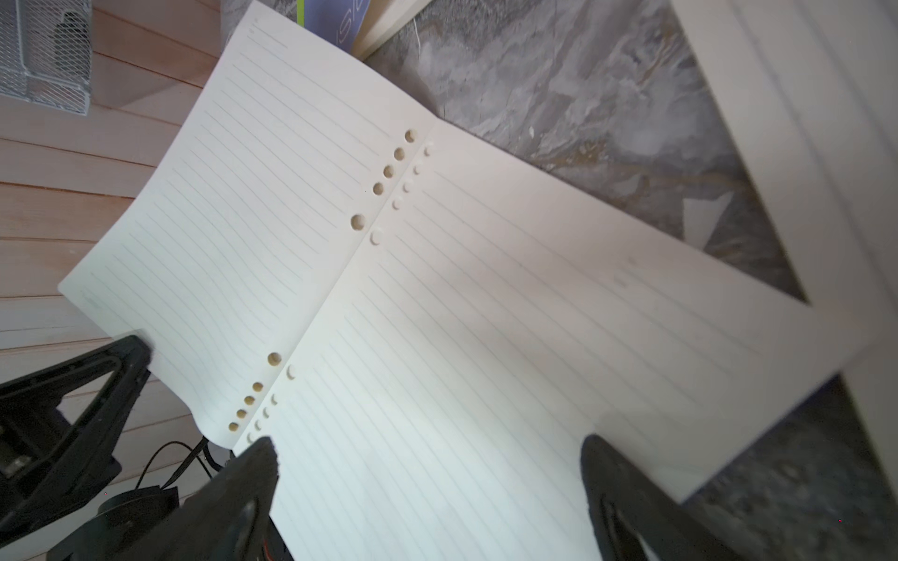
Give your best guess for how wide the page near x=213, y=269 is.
0.193 m
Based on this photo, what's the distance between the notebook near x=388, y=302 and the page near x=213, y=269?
0.110 m
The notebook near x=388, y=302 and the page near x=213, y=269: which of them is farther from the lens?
The page
